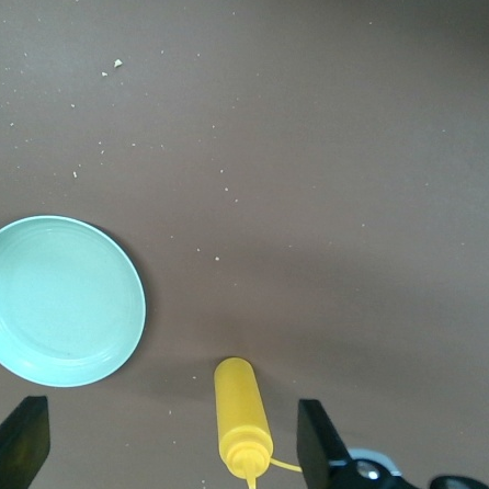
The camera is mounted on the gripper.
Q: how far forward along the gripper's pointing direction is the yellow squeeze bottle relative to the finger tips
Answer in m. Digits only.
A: 0.20
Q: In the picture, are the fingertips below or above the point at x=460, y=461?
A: above
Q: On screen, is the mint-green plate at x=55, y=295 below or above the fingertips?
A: above
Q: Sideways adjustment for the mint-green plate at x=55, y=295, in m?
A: left: 0.16
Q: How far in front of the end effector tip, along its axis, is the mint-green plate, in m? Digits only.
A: 0.32
